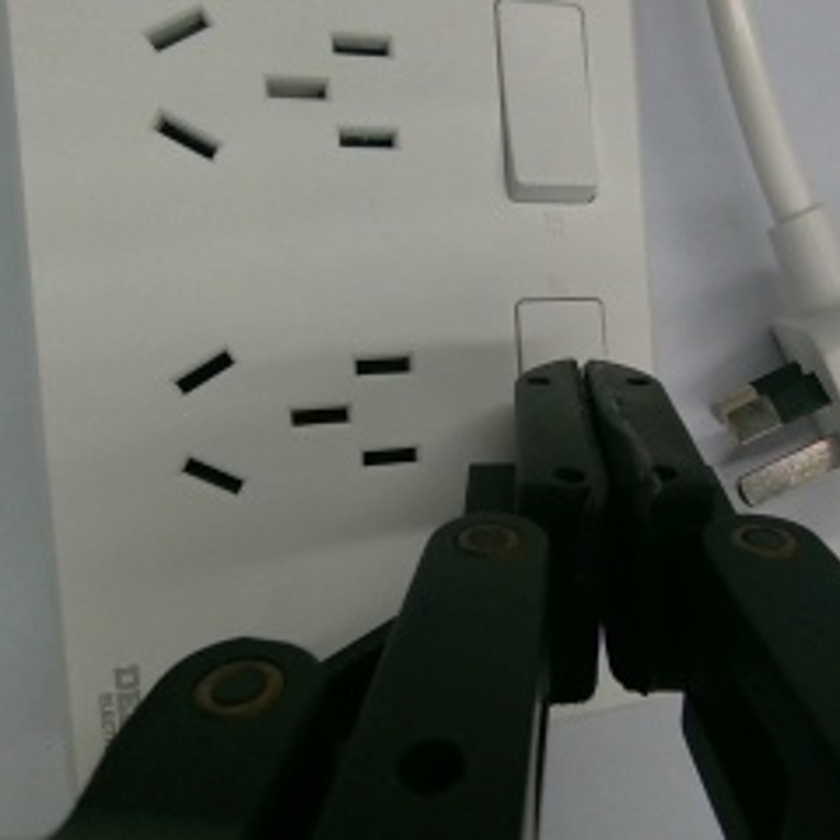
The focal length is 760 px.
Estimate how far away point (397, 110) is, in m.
0.10
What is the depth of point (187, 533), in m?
0.10
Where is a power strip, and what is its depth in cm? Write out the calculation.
Pixel: (334, 183)
Edge pixels: (44, 391), (647, 340)
Size in the image = √((647 - 44)² + (391 - 340)²) = 605 px
Real size ≈ 8.2 cm
Depth = focal length × real size / size in the image = 760 × 8.2 / 605 = 10.3 cm
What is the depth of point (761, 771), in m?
0.07
